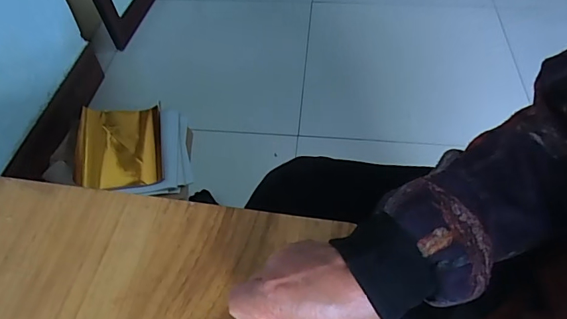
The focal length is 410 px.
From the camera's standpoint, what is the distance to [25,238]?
366 mm

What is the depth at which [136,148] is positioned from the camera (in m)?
0.994

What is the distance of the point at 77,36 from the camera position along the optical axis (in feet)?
3.285

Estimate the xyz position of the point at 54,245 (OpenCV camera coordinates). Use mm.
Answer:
(-204, 76, 362)

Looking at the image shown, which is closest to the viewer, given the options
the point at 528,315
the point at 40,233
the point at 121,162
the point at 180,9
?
the point at 528,315

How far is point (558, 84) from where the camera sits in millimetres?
271

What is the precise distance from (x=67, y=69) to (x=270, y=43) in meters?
0.586

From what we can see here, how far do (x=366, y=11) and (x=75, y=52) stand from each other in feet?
2.939

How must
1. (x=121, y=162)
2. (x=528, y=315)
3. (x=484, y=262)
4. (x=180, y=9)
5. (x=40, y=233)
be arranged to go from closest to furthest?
(x=484, y=262) < (x=528, y=315) < (x=40, y=233) < (x=121, y=162) < (x=180, y=9)

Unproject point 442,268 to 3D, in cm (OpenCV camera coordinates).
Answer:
(9.8, 6.7, 25.7)

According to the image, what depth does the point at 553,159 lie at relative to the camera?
0.265 m

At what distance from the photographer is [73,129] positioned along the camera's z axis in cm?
102.1

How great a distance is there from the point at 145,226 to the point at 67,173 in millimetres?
662

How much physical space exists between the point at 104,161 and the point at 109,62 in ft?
1.225

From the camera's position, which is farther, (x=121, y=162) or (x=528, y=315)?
(x=121, y=162)

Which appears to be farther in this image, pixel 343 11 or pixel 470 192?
pixel 343 11

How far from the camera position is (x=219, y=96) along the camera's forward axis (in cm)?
130.3

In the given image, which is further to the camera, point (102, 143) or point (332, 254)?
point (102, 143)

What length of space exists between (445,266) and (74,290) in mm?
286

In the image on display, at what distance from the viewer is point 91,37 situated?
1.119m

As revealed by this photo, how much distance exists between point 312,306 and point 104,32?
1.129m

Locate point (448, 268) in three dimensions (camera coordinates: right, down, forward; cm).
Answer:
(10.1, 6.6, 25.5)

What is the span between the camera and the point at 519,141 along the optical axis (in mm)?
276
